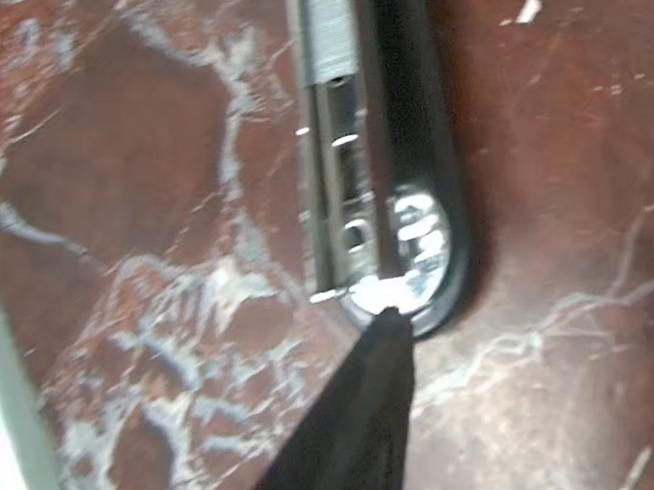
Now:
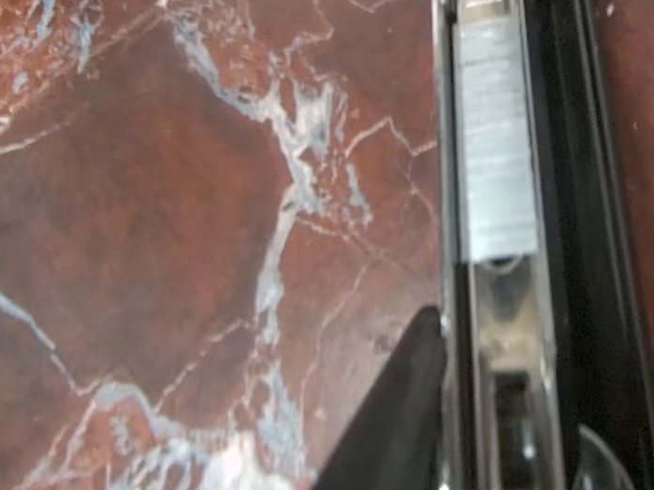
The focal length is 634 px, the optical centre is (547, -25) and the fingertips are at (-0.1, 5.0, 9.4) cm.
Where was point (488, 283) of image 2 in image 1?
[331, 95]
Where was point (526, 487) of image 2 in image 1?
[359, 204]
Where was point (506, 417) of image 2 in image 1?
[347, 169]
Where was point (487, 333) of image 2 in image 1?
[332, 124]
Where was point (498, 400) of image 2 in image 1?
[340, 161]
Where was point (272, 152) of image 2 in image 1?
[217, 82]
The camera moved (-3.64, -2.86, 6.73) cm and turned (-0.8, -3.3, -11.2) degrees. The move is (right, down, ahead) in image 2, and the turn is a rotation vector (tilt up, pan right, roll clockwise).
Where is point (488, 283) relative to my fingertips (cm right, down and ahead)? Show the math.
Match in image 1: (331, 95)
Lens distortion: small
Corrected for the turn = (331, 95) rotated by (0.8, 3.3, 11.2) degrees = (353, 44)
Shift in y = 44 - 283 = -239 px
Pixels from centre = 44 - (-25) = 69 px
Depth = (focal length × move down - pixels from centre × move ahead) / shift = (634 × (-2.86) - 69 × 6.73) / (-239) = (-1813.24 - 464.37) / (-239) = -2277.61 / (-239) = 9.5 cm
Right of the camera ≈ -0.9 cm
Down from the camera ≈ 4.3 cm
Offset = (right, down, depth) - fingertips = (-0.9, 4.3, 9.5) - (-0.1, 5.0, 9.4) = (-0.8, -0.7, 0.1) cm
Between the fingers? yes
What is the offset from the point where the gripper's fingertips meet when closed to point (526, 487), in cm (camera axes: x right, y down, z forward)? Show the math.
Match in image 1: (359, 204)
Lens distortion: small
Corrected for the turn = (359, 204) rotated by (0.8, 3.3, 11.2) degrees = (360, 154)
Shift in y = 154 - 487 = -333 px
Pixels from centre = 154 - (-25) = 179 px
Depth = (focal length × move down - pixels from centre × move ahead) / shift = (634 × (-2.86) - 179 × 6.73) / (-333) = (-1813.24 - 1204.67) / (-333) = -3017.91 / (-333) = 9.1 cm
Right of the camera ≈ -0.3 cm
Down from the camera ≈ 6.8 cm
Offset = (right, down, depth) - fingertips = (-0.3, 6.8, 9.1) - (-0.1, 5.0, 9.4) = (-0.2, 1.8, -0.3) cm
Between the fingers? maybe
